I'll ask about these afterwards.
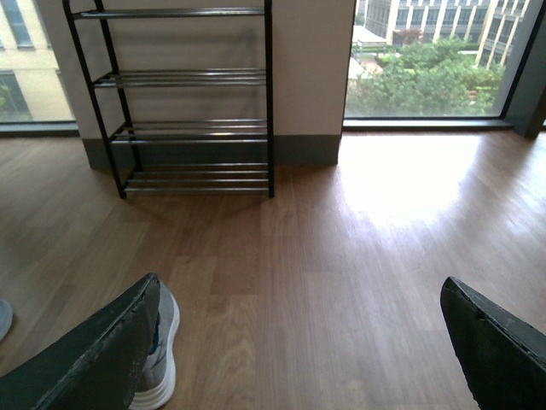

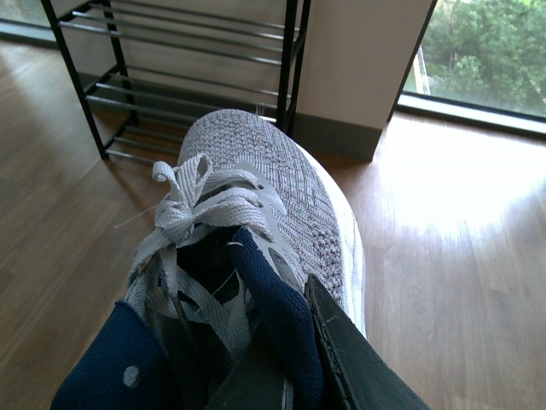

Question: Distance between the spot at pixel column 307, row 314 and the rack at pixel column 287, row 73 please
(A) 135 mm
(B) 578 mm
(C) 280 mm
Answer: B

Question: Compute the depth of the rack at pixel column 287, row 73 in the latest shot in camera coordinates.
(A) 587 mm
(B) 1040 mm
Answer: A

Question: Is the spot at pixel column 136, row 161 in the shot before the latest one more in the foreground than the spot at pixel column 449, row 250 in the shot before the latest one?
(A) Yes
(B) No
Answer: B

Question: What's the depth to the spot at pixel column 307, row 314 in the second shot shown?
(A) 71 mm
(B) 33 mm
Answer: A

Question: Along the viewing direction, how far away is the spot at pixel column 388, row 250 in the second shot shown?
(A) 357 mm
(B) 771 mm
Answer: B

